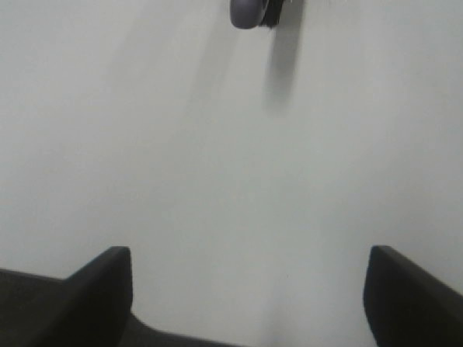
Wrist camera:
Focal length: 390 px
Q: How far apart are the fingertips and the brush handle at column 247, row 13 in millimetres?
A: about 239 millimeters
